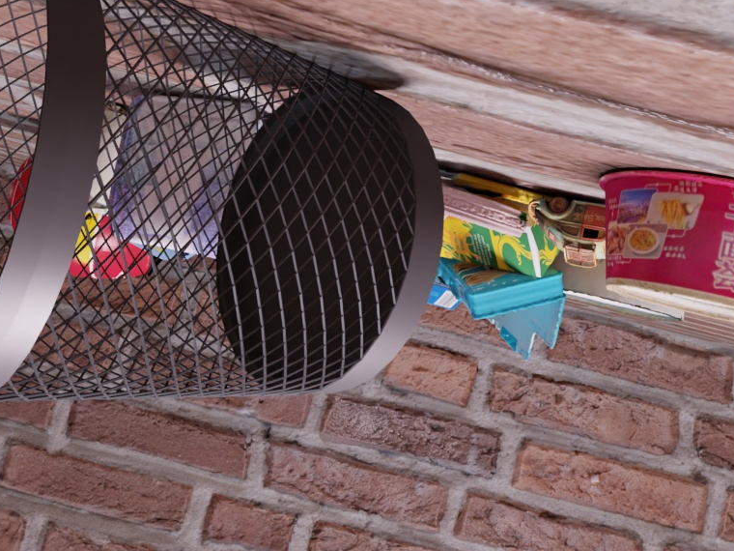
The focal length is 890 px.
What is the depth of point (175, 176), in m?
0.703
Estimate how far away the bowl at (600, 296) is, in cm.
92.0
